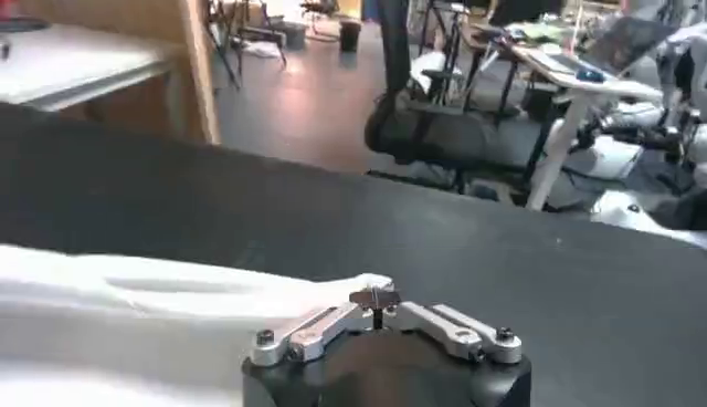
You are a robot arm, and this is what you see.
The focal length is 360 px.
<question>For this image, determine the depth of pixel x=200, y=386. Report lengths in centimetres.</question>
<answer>About 24.6 cm.</answer>
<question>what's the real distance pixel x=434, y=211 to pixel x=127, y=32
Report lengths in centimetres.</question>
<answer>Best guess: 136.1 cm.</answer>
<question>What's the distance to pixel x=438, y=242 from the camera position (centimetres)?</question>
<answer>The depth is 43.7 cm.</answer>
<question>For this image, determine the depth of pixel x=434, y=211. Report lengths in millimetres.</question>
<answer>Maybe 492 mm.</answer>
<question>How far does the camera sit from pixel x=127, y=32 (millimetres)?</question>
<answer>Roughly 1269 mm.</answer>
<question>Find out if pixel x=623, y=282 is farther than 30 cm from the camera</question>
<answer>Yes</answer>
